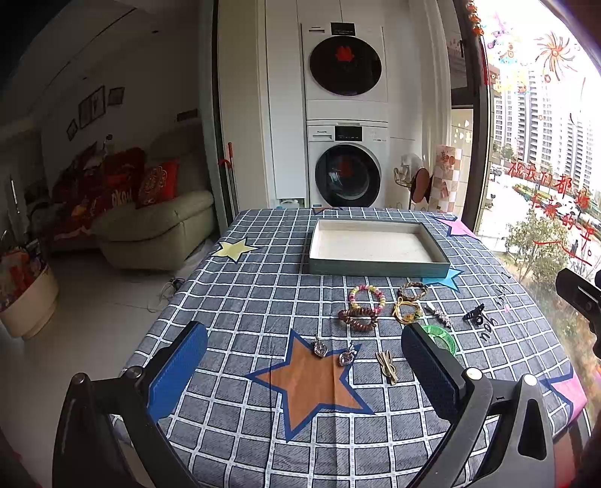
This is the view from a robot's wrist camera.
| point (130, 112) → the pale sofa @ (158, 229) length | 2.10m. |
| estimated depth of the orange star @ (308, 379) | 0.26m. |
| the tray @ (378, 269) ↔ the orange star @ (308, 379) distance | 0.25m. |
